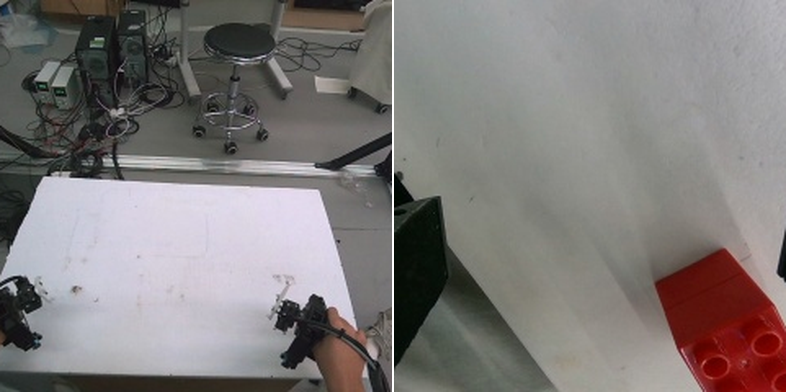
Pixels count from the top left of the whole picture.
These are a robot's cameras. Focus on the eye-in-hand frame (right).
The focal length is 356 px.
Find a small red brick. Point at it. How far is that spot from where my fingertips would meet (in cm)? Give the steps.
Where the fingertips would meet: pixel (602, 216), depth ≈ 11.2 cm
Small red brick: pixel (731, 325), depth ≈ 10.3 cm
Ahead = object depth - fingertip depth = 10.3 - 11.2 = -0.9 cm
Right of the fingertips ≈ 3.7 cm
Down from the fingertips ≈ 3.1 cm
Distance = √(ahead² + right² + down²) = √((-0.9)² + 3.7² + 3.1²) = 4.9 cm
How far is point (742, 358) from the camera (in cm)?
10.5
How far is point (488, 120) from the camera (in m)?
0.122
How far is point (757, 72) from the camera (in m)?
0.120
